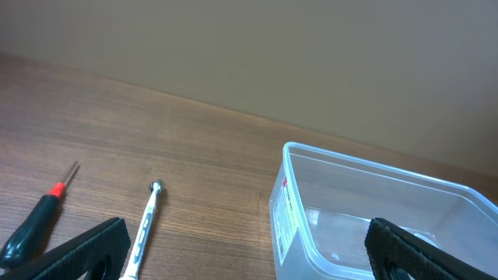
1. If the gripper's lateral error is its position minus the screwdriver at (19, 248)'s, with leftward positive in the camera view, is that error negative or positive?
Negative
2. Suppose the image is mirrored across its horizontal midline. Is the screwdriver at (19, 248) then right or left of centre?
Left
